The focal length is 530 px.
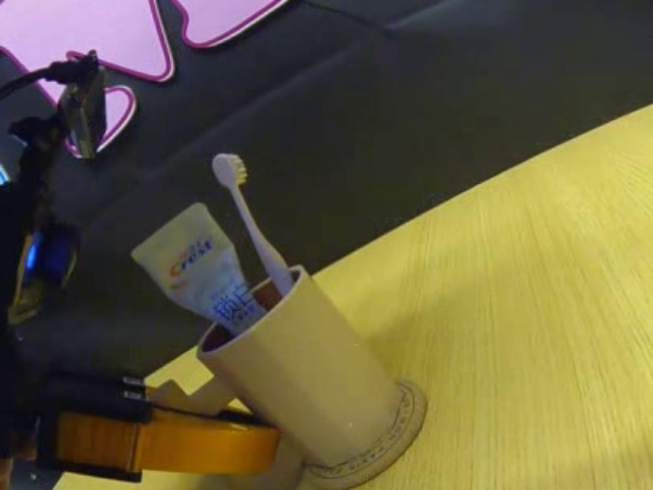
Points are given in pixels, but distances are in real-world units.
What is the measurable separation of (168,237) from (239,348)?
7.8cm

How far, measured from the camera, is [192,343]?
2.457ft

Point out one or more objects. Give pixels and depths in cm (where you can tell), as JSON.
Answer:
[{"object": "toothpaste", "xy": [197, 261]}, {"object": "coaster", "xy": [388, 444], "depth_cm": 23.7}]

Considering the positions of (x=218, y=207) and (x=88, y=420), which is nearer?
(x=88, y=420)

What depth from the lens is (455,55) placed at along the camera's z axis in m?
0.50

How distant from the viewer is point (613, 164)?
1.286 ft

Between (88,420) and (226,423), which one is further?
(226,423)

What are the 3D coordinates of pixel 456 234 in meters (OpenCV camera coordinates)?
(0.120, -0.013, 0.467)

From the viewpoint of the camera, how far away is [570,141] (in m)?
0.53

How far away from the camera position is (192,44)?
52.6 centimetres

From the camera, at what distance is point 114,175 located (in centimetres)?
61.2

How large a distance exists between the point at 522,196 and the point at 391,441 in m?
0.31

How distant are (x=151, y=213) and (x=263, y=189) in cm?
15.4

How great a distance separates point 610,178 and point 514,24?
234 mm

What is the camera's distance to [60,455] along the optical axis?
19.4 centimetres

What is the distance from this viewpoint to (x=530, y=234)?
36.5 centimetres

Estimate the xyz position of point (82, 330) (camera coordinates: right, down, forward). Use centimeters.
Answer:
(-39.6, 13.7, 75.3)

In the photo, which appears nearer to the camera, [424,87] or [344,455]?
[344,455]
